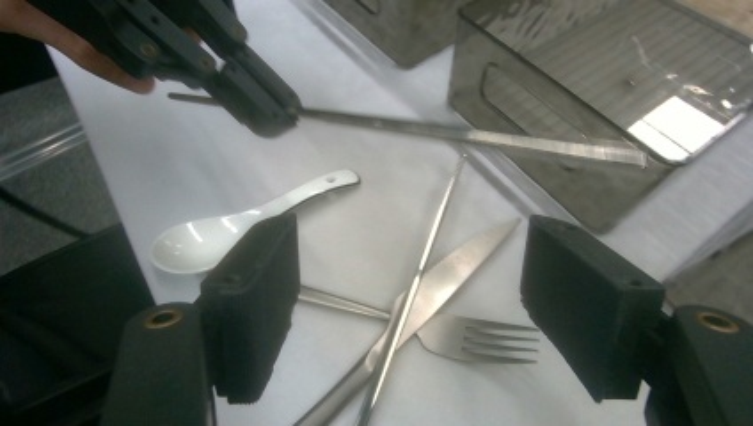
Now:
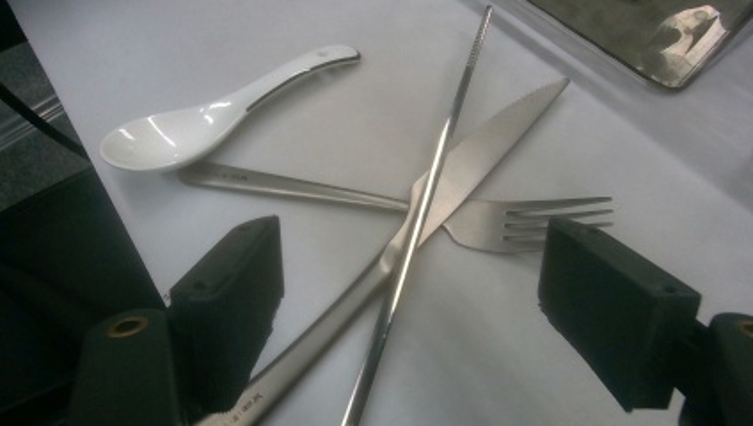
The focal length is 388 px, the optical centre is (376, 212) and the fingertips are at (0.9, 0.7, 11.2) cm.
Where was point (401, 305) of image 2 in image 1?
[381, 396]
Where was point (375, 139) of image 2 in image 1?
[368, 255]
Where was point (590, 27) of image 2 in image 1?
[539, 176]
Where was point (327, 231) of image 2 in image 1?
[324, 332]
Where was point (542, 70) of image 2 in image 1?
[502, 205]
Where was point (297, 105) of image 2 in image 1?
[309, 220]
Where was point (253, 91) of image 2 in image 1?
[276, 209]
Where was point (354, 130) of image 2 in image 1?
[352, 246]
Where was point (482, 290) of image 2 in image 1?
[443, 390]
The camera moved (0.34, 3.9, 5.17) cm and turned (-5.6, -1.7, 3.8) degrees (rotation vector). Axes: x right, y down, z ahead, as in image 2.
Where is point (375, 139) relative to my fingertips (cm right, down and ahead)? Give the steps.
In image 1: (368, 255)
Lens distortion: small
With the camera's turn undone = (368, 255) rotated by (5.6, 1.7, -3.8) degrees = (381, 217)
Shift in y = 217 - 139 = 78 px
Pixels from centre = 217 - 212 = 5 px
Depth = (focal length * move down - pixels from centre * move ahead) / shift = (388 * 3.9 - 5 * 5.17) / 78 = (1513.2 - 25.85) / 78 = 1487.35 / 78 = 19.1 cm
Right of the camera = (x - centre x) * depth / focal length = (375 - 376) * 19.1 / 388 = 0.0 cm
Down from the camera = (y - centre y) * depth / focal length = (139 - 212) * 19.1 / 388 = -3.6 cm
Offset = (right, down, depth) - fingertips = (0.0, -3.6, 19.1) - (0.9, 0.7, 11.2) = (-0.9, -4.3, 7.9) cm
If I closed now, would that point be between the fingertips? no
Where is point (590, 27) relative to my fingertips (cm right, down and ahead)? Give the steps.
In image 1: (539, 176)
Lens distortion: small
With the camera's turn undone = (539, 176) rotated by (5.6, 1.7, -3.8) degrees = (551, 125)
Shift in y = 125 - 27 = 98 px
Pixels from centre = 125 - 212 = -87 px
Depth = (focal length * move down - pixels from centre * move ahead) / shift = (388 * 3.9 - (-87) * 5.17) / 98 = (1513.2 - (-449.79)) / 98 = 1962.99 / 98 = 20.0 cm
Right of the camera: about 11.2 cm
Down from the camera: about -9.7 cm
Offset = (right, down, depth) - fingertips = (11.2, -9.7, 20.0) - (0.9, 0.7, 11.2) = (10.3, -10.4, 8.8) cm
If I closed now, would that point be between the fingertips? no
